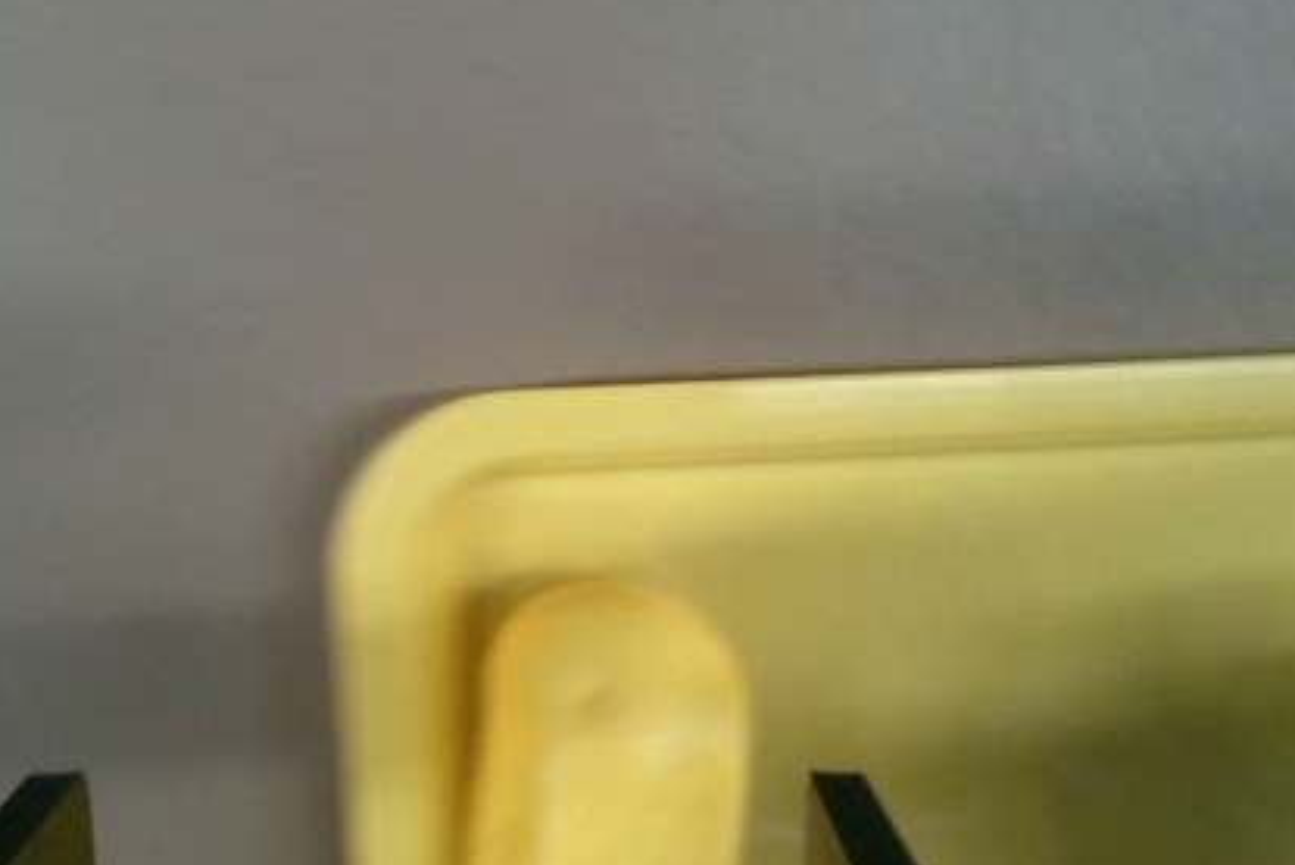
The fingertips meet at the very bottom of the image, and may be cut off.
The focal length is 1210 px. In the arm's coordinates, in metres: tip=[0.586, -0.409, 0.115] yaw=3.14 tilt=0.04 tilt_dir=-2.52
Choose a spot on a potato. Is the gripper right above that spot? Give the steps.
Potato: pixel (603, 800)
Spot straight below the gripper: (467, 630)
Offset right in the image ~ 0.028 m
Offset up in the image ~ -0.026 m
Image right, in the arm's axes = (cos(yaw), sin(yaw)) = (cos(3.14), sin(3.14)) = (-1.000, 0.002)
Image up, in the arm's axes = (-sin(yaw), cos(yaw)) = (-0.002, -1.000)
Move = offset right * image right + offset up * image up = 0.028 * (-1.000, 0.002) + (-0.026) * (-0.002, -1.000) = (-0.028, 0.026) m
Goal = tip + move = (0.586, -0.409) + (-0.028, 0.026) = (0.558, -0.383) m
Distance to move = sqrt((-0.028)**2 + 0.026**2) = 0.038 m
Lined up (within 0.02 m)? 0.038 >= 0.02, so no
